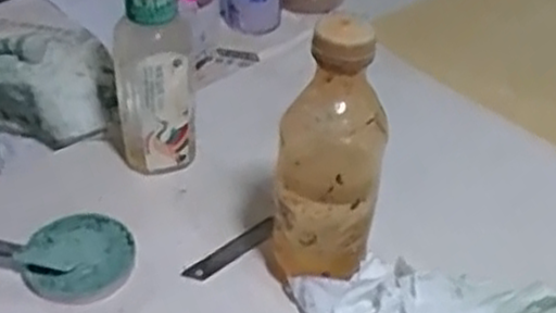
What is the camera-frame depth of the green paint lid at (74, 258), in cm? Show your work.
Edge pixels: (13, 258), (135, 258)
Real size parallel to the image plane ≈ 9.3 cm
Apparent size = 135 − 13 = 122 px
Focal length ≈ 820 px
Depth = focal length × real size / apparent size = 820 × 9.3 / 122 = 62.5 cm
